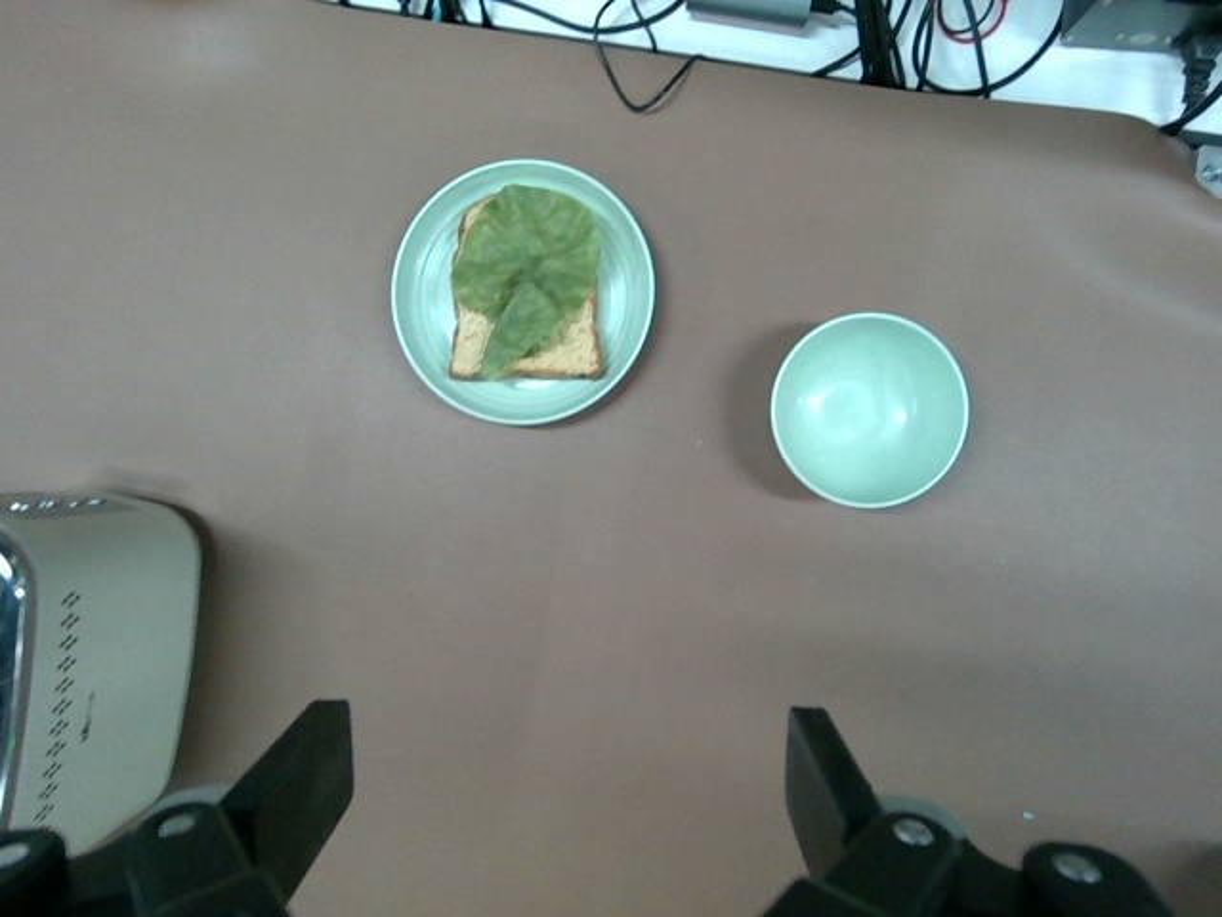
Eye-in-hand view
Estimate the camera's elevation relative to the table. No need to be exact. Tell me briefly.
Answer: The camera is 57 centimetres above the table.
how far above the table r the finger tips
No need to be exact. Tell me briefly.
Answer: The tool tip's height over the table is 41 centimetres.
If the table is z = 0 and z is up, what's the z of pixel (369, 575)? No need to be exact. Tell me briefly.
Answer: Measured up from the table, pixel (369, 575) is at 0 centimetres.
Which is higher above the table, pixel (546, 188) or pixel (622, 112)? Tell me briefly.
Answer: The one that's higher is pixel (546, 188).
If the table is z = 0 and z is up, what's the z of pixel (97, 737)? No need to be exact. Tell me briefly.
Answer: Pixel (97, 737) is 11 centimetres above the table.
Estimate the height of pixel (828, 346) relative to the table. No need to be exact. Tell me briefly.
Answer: Measured up from the table, pixel (828, 346) is at 3 centimetres.
